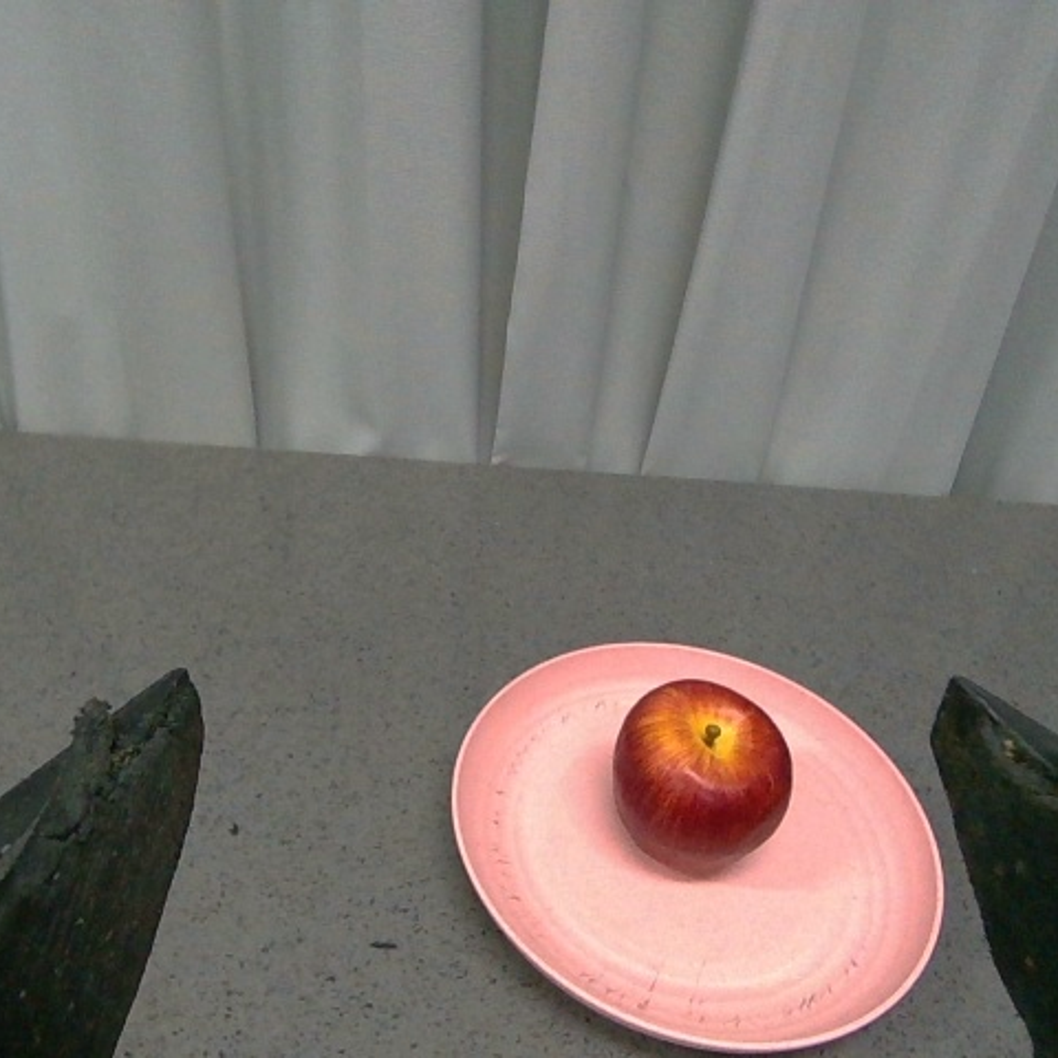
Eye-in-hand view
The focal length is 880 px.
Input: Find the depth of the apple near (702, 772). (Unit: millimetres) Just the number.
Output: 375
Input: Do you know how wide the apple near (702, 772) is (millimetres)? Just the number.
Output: 81
